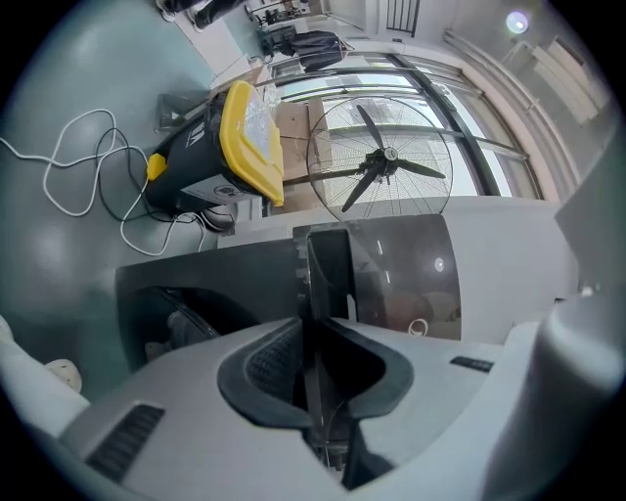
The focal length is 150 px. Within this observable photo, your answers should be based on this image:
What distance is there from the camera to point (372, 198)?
72.7 centimetres

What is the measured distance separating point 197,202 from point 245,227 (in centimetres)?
52.3

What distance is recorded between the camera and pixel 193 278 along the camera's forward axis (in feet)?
0.574

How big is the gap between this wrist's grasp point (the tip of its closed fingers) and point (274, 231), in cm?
73.8

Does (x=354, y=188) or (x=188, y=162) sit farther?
(x=354, y=188)

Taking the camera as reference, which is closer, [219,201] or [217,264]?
[217,264]

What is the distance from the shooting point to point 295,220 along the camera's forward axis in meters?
0.974

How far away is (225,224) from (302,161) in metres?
0.767

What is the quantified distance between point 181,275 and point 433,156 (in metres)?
2.140

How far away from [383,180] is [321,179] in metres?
0.336

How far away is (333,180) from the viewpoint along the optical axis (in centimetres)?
76.2

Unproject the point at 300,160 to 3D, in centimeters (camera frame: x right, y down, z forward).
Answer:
(-9.3, -71.5, 108.1)

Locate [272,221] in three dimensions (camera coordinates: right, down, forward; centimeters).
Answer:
(-28.1, -19.8, 100.8)

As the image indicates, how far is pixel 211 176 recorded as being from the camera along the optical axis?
36.0 centimetres

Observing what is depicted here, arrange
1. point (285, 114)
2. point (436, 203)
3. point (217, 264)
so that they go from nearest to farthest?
point (217, 264)
point (436, 203)
point (285, 114)

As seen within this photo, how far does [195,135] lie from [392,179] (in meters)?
0.879

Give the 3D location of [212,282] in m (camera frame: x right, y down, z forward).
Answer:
(-0.128, 0.042, 0.167)

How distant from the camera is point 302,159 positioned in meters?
1.074

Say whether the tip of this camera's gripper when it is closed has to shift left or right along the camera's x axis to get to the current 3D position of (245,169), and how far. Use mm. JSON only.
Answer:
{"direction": "left", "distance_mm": 195}

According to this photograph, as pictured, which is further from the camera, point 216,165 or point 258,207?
point 258,207

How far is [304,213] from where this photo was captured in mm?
977

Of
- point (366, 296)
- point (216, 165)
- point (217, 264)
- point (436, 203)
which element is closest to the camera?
point (366, 296)

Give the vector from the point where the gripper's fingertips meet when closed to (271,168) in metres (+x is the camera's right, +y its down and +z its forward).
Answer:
(-0.161, -0.358, 0.394)

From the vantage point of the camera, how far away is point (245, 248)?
0.558 feet

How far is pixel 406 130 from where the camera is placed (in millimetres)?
1279

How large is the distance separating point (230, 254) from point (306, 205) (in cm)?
161.7
